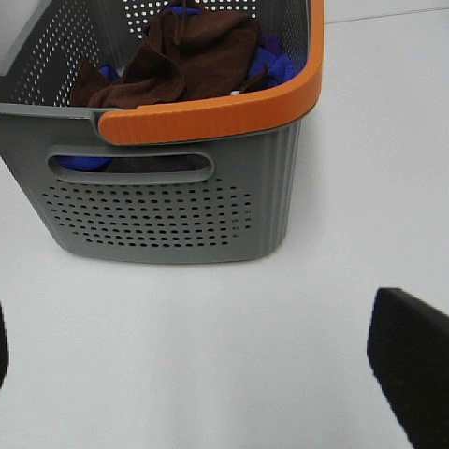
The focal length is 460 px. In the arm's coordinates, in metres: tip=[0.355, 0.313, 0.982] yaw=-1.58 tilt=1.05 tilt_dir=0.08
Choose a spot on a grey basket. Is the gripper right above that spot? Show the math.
Grey basket: at (169, 214)
Where the gripper would land: below the image
Error right in the image ≈ -0.034 m
Error up in the image ≈ 0.175 m
Image right, in the arm's axes = (cos(yaw), sin(yaw)) = (cos(-1.58), sin(-1.58)) = (-0.009, -1.000)
Image up, in the arm's axes = (-sin(yaw), cos(yaw)) = (1.000, -0.009)
Move = error right × image right + error up × image up = -0.034 × (-0.009, -1.000) + 0.175 × (1.000, -0.009) = (0.175, 0.032) m
Goal = tip + move = (0.355, 0.313) + (0.175, 0.032) = (0.530, 0.345) m
Length of the move = √(0.175² + 0.032²) = 0.178 m
Lined up (within 0.02 m)? 0.178 ≥ 0.02, so no
